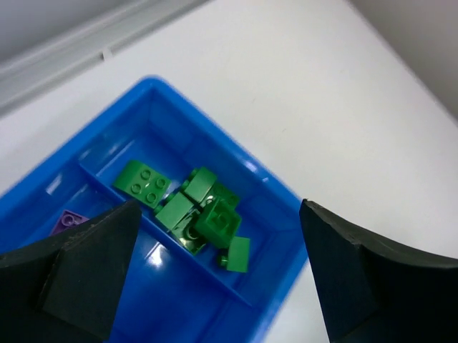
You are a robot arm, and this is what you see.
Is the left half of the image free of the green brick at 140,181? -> No.
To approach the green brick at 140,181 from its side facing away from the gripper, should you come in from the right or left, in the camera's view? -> Left.
